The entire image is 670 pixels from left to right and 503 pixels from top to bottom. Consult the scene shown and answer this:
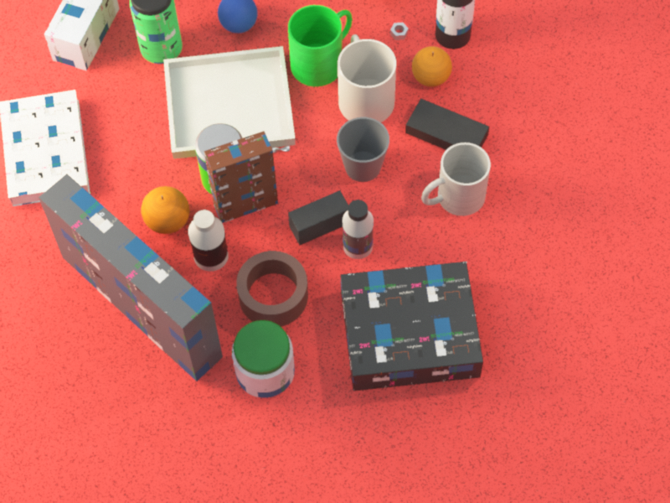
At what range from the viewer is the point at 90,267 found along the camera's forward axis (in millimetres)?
2159

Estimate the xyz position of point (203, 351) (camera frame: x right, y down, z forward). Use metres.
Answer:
(-0.189, 0.145, 2.108)

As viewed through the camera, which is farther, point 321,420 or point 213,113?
point 213,113

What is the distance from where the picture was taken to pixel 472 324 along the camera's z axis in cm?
213.5

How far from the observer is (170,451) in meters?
2.116

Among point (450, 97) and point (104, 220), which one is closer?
point (104, 220)

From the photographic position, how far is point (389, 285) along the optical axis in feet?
7.105

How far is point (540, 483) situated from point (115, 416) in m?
0.626

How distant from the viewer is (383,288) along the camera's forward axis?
216.3cm

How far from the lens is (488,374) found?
7.099ft

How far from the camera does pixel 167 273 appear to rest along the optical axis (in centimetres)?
203.1

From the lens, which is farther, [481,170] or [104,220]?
[481,170]

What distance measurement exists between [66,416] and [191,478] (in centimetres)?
21.1

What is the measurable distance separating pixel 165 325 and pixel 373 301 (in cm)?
31.3

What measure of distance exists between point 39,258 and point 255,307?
14.21 inches

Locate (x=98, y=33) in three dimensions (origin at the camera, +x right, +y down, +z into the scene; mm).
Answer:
(-392, -362, 2419)

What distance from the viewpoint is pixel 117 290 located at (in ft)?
6.988
